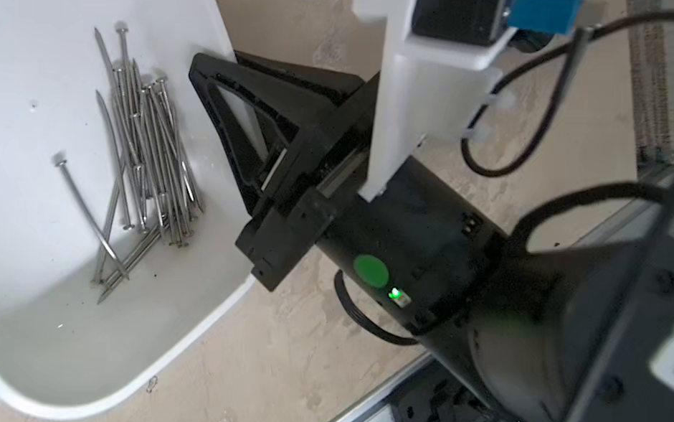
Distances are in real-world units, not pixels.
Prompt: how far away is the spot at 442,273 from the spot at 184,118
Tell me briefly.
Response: About 15.5 centimetres, straight-line.

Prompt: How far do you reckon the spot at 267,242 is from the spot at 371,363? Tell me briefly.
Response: About 22.0 centimetres apart.

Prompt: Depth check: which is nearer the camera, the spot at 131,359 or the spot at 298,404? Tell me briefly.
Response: That would be the spot at 131,359.

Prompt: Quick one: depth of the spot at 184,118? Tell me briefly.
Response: Looks like 26.2 centimetres.

